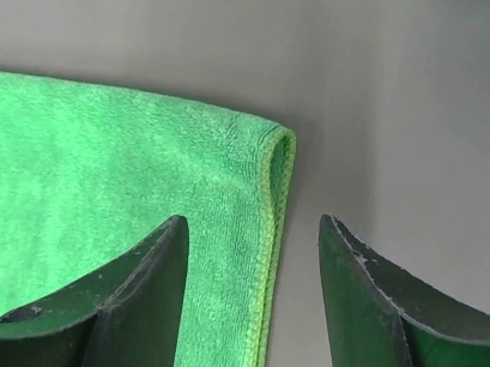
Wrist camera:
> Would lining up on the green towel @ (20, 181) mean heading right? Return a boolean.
false
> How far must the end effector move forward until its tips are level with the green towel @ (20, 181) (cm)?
5.0 cm
